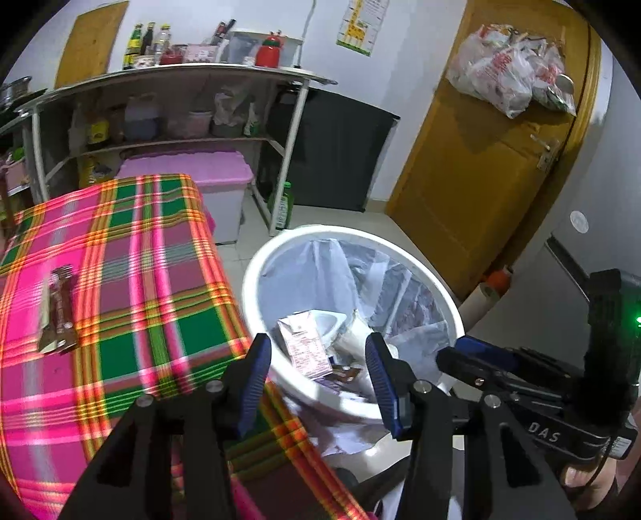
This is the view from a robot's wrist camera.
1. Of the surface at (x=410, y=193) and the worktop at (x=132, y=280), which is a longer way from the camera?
the surface at (x=410, y=193)
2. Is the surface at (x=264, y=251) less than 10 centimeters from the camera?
no
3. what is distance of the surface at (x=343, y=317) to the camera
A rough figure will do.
32 centimeters
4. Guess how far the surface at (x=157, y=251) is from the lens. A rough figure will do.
22 centimeters
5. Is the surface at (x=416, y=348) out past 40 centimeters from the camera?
no
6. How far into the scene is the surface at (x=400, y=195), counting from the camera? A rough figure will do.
151 centimeters
